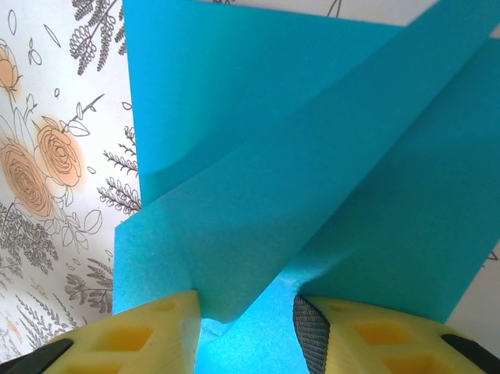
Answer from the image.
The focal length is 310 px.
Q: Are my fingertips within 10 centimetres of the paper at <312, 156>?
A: Yep
